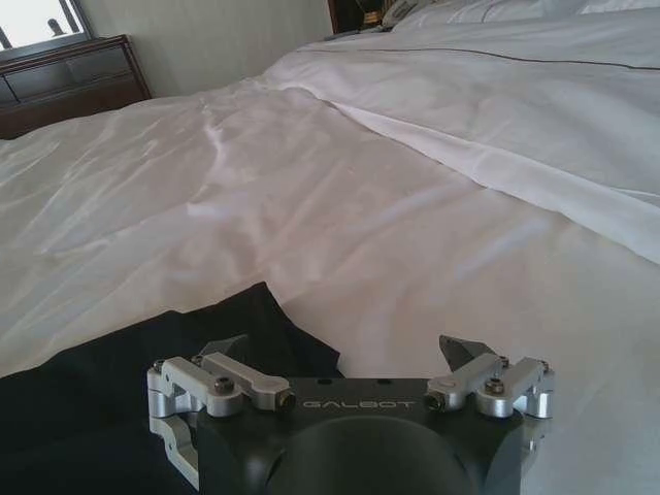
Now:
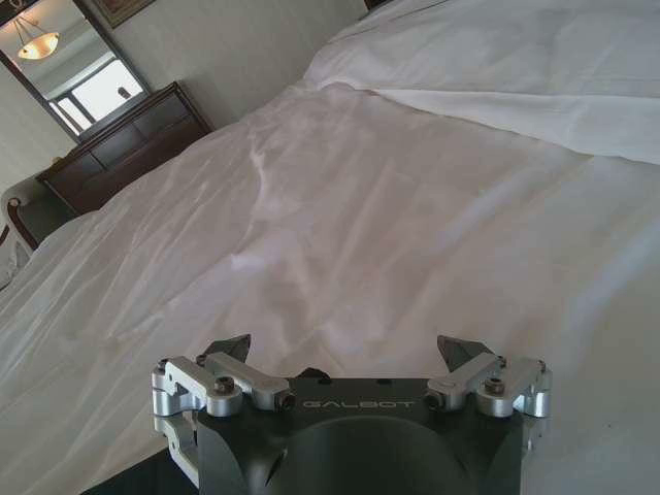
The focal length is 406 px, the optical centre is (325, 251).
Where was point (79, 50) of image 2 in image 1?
out of view
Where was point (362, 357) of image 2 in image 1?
[302, 289]
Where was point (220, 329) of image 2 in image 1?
[174, 258]
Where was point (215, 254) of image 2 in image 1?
[166, 202]
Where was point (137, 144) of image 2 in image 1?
[63, 86]
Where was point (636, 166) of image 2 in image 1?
[509, 199]
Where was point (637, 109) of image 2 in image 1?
[517, 162]
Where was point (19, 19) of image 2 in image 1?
out of view
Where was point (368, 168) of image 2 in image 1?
[323, 161]
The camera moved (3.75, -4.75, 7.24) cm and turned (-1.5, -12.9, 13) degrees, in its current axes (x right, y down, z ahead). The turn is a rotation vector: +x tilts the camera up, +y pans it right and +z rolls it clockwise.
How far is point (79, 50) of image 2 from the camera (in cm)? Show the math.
Match in image 1: out of view, so can't triangulate
Estimated depth ≈ 284.6 cm
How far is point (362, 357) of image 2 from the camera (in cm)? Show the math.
Match in image 1: (302, 289)
Lens distortion: small
Corrected for the turn = (302, 289) rotated by (1.5, 12.9, -13) degrees = (401, 273)
Shift in y = 273 − 357 = -84 px
Pixels from centre = 273 − 251 = 22 px
Depth = (focal length × move down − pixels from centre × move ahead) ÷ shift = (406 × (-4.75) − 22 × 7.24) ÷ (-84) = (-1928.5 − 159.28) ÷ (-84) = -2087.78 ÷ (-84) = 24.9 cm
